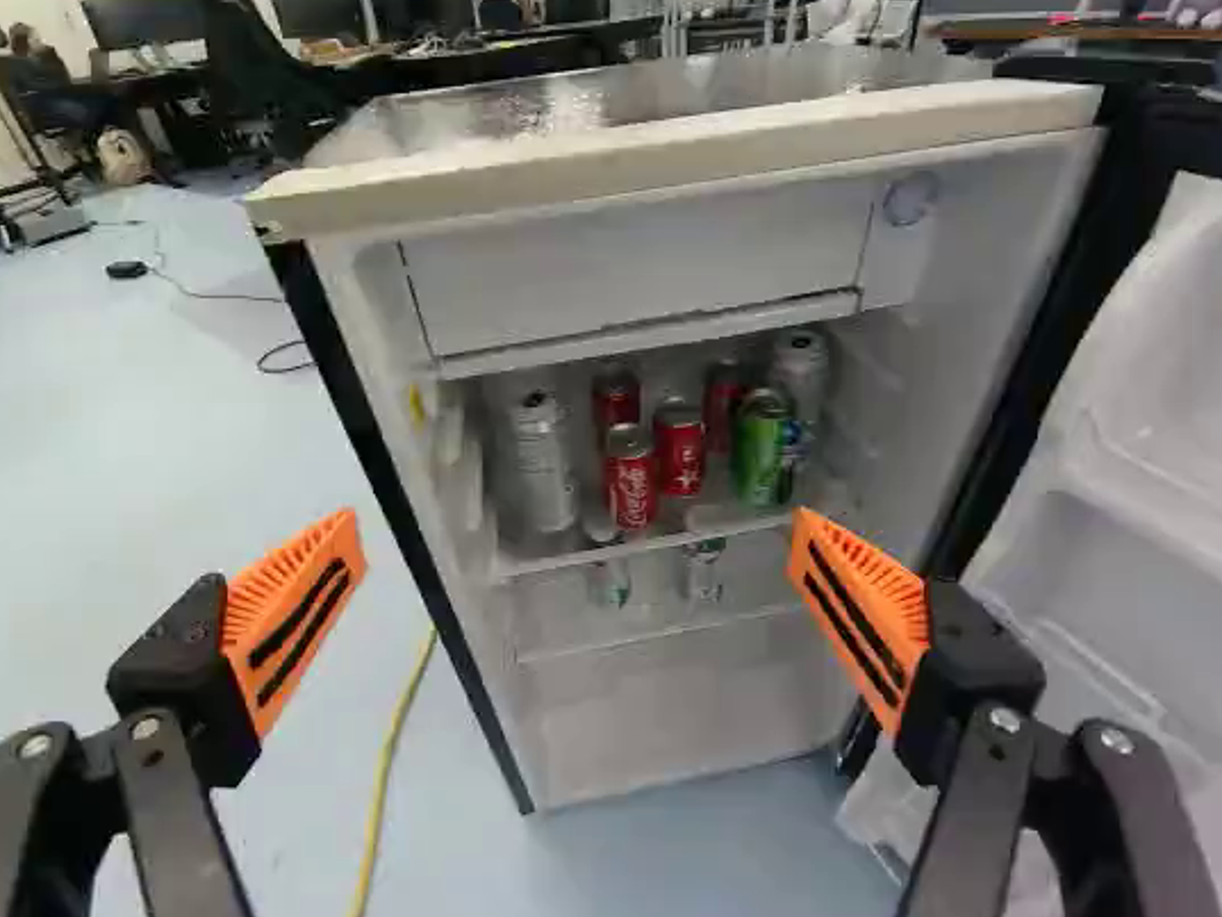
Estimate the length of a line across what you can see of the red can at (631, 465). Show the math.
Physical size: about 11.1 cm
Edges: (631, 424), (631, 529)
Apparent size = 529 - 424 = 105 px
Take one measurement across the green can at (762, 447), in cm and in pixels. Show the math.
Physical size: about 12.5 cm
Edges: (762, 387), (762, 506)
Apparent size = 506 - 387 = 119 px
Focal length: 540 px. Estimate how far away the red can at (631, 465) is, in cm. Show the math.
Depth = focal length * physical size / apparent size = 540 * 11.1 / 105 = 57.1 cm
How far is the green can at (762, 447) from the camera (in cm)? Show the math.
Depth = focal length * physical size / apparent size = 540 * 12.5 / 119 = 56.7 cm
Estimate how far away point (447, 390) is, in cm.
49.1
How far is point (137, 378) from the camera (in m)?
1.822
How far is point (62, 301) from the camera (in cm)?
253.3
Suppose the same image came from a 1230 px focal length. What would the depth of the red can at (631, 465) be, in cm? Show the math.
Depth = focal length * physical size / apparent size = 1230 * 11.1 / 105 = 130.0 cm
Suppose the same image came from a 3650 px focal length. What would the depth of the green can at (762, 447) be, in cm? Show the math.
Depth = focal length * physical size / apparent size = 3650 * 12.5 / 119 = 383.4 cm
